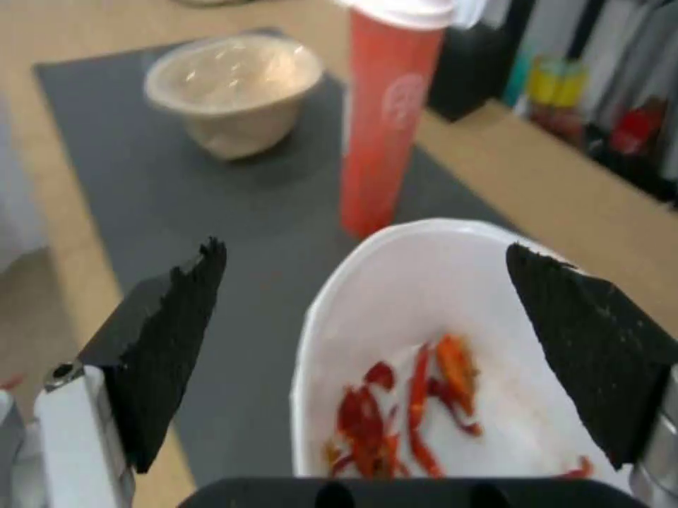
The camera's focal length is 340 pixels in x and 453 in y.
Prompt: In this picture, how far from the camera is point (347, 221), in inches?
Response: 14.6 inches.

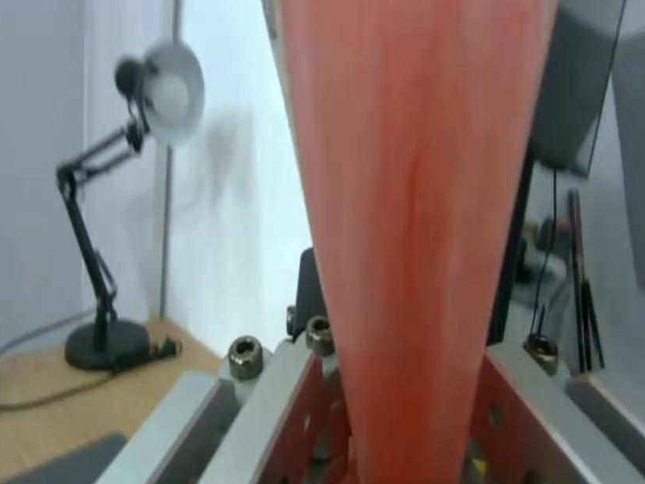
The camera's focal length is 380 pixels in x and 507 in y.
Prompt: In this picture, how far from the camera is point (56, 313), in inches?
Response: 44.9 inches.

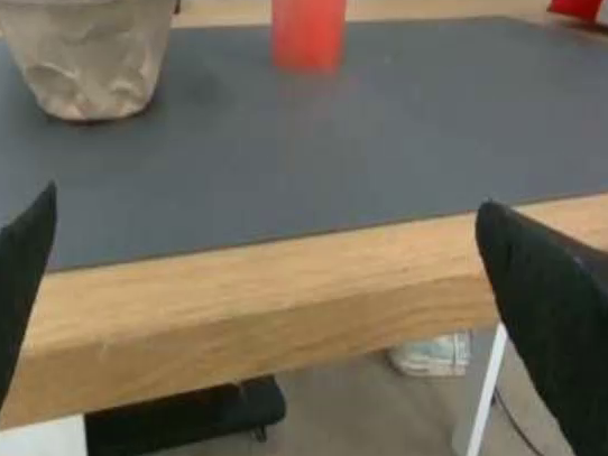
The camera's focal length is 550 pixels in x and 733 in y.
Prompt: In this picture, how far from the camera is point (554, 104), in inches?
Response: 15.9 inches.

